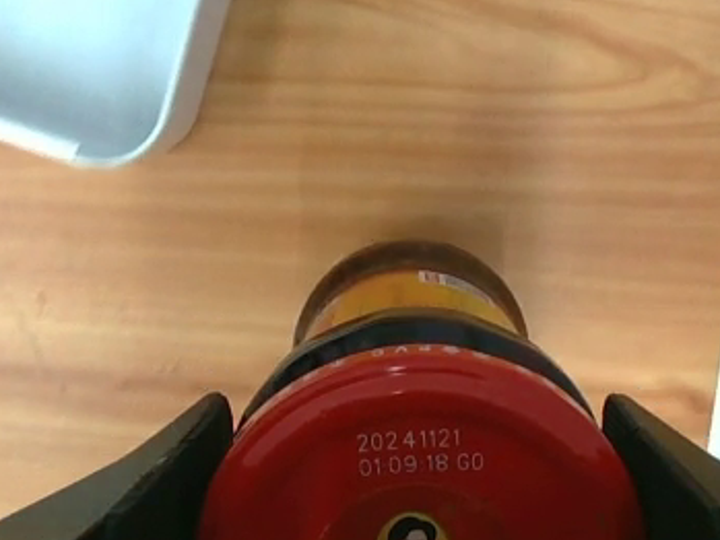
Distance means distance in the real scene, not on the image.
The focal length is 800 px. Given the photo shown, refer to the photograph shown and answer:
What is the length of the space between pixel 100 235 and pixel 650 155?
17.8 cm

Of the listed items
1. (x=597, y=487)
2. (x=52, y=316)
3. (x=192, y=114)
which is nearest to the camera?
(x=597, y=487)

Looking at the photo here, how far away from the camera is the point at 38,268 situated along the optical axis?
0.26m

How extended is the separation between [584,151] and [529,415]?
170 mm

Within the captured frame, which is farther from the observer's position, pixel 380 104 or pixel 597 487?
pixel 380 104

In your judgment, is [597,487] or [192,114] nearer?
[597,487]

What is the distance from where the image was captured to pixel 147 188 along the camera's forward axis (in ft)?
0.84

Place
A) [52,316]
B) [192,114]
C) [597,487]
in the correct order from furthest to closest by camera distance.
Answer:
1. [52,316]
2. [192,114]
3. [597,487]

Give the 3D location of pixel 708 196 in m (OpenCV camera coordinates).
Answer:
(0.116, -0.024, 0.258)

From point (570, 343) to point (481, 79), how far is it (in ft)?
0.30

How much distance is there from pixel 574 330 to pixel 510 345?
0.16 metres

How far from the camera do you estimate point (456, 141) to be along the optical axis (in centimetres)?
25.4

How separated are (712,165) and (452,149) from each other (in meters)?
0.09

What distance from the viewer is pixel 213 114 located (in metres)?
0.25

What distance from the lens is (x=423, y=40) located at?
248 millimetres

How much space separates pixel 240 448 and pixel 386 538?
0.02 meters

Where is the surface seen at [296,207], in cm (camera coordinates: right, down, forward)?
(-2.0, -2.0, 25.7)

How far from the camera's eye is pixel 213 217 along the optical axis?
0.26m

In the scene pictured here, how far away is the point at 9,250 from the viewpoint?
0.26 m

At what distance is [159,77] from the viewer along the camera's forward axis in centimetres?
24.7

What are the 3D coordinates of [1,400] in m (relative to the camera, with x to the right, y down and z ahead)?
(-0.116, 0.043, 0.268)

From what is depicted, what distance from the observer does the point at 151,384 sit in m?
0.27

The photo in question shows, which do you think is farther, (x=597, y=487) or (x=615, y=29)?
(x=615, y=29)
